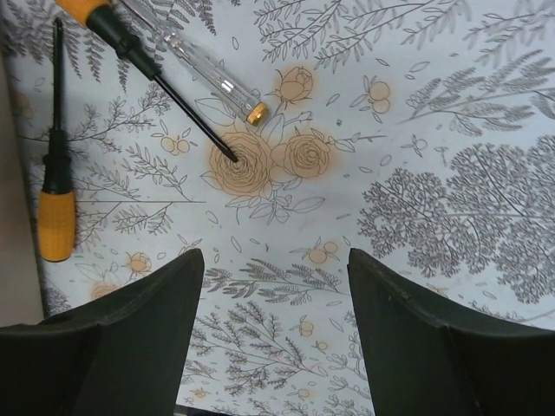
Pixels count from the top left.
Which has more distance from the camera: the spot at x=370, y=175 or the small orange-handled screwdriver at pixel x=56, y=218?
Probably the small orange-handled screwdriver at pixel x=56, y=218.
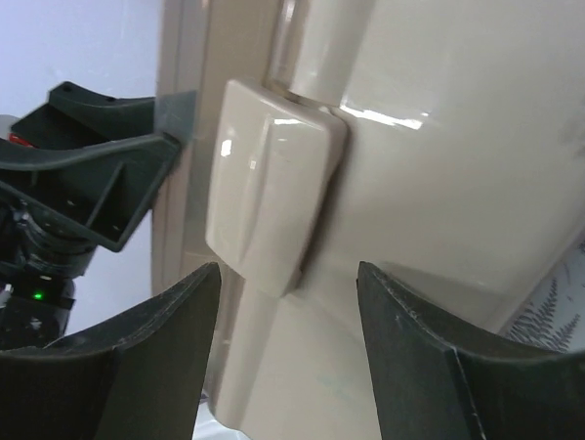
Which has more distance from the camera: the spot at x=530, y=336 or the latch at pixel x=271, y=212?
Probably the spot at x=530, y=336.
